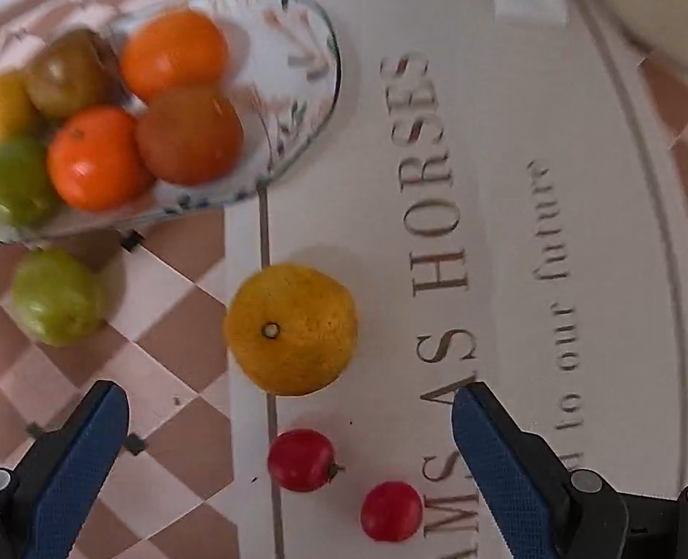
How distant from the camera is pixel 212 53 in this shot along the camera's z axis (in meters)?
0.215

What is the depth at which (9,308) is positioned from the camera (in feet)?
0.824

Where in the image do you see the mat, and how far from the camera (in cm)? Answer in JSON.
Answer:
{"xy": [512, 220], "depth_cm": 22.0}

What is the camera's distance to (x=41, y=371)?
0.785 ft

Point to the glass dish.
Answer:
(303,59)

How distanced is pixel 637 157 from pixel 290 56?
212 mm

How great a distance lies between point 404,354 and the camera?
215mm

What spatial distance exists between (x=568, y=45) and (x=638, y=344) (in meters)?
0.181

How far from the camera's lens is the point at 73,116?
0.736 feet

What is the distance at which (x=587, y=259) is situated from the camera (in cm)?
21.1

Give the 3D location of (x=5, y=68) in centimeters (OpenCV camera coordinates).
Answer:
(-31.1, -19.9, 30.1)

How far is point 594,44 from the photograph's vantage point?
0.755 feet

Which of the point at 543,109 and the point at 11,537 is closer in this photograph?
the point at 11,537

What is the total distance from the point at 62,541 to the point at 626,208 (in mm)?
271

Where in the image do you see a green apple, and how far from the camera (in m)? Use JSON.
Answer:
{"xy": [58, 297], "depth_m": 0.200}

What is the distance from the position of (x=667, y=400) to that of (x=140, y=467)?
0.292 meters

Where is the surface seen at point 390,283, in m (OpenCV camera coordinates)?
(0.023, 0.002, 0.222)

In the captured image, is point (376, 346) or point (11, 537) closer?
point (11, 537)

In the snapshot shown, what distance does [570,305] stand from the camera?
8.20 inches

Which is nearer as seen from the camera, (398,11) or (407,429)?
(407,429)
